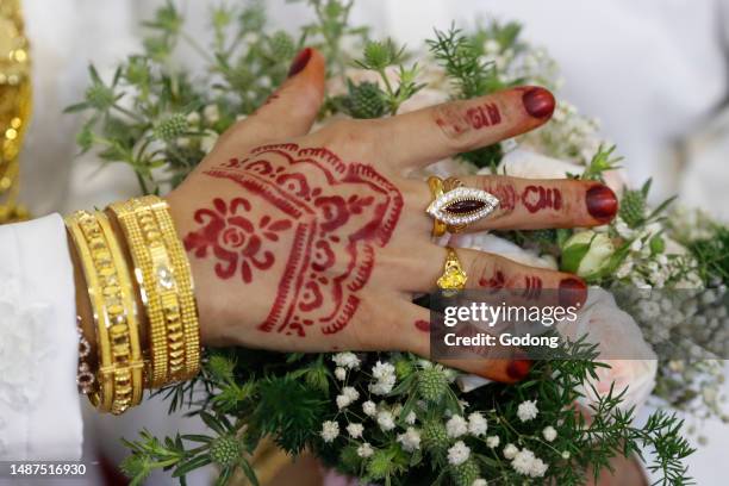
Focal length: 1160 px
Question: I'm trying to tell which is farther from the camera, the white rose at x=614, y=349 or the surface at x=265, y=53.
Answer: The surface at x=265, y=53, by depth.

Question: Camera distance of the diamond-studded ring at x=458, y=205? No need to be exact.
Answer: It's about 45 centimeters away.

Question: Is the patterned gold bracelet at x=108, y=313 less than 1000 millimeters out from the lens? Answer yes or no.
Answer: Yes

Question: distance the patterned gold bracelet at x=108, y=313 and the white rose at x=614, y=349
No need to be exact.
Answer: My estimate is 19 centimeters.

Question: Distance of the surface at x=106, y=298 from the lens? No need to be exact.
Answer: Close to 41 centimeters.

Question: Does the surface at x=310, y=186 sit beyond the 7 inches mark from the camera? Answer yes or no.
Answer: Yes

